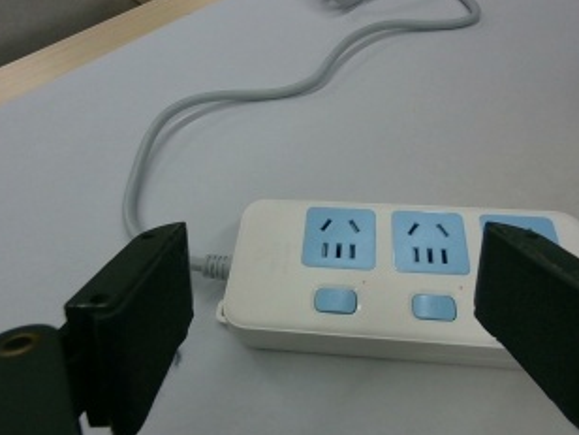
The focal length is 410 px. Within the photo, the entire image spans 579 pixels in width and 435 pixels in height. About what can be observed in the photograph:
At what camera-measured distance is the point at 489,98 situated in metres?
0.293

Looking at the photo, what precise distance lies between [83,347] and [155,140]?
0.806ft

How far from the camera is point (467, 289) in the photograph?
0.587 ft

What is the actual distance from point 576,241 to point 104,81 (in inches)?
13.72

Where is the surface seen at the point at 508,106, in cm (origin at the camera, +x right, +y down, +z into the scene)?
(15.7, -8.0, 28.6)

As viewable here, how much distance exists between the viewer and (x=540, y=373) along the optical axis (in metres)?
0.078

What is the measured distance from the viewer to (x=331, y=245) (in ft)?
0.647

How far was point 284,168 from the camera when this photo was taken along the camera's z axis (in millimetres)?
268

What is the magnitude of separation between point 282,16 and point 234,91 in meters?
0.117

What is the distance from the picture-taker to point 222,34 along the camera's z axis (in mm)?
366

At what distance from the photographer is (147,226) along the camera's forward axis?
0.822 feet

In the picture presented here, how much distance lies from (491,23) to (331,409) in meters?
0.341

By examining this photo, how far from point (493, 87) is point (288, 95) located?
6.05 inches

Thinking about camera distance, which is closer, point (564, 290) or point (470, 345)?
point (564, 290)

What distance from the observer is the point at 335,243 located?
0.648ft

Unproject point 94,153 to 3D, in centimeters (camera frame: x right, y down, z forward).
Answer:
(-13.6, -4.5, 29.1)

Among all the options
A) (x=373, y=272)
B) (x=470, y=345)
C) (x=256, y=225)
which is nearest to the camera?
(x=470, y=345)

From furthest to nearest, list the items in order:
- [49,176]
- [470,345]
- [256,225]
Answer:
1. [49,176]
2. [256,225]
3. [470,345]

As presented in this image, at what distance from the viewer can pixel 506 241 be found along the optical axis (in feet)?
0.279

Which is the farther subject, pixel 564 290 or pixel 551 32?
pixel 551 32

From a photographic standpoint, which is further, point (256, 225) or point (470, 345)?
point (256, 225)

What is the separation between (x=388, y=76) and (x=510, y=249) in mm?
261

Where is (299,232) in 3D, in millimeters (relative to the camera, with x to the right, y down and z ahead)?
(5, 7, 203)
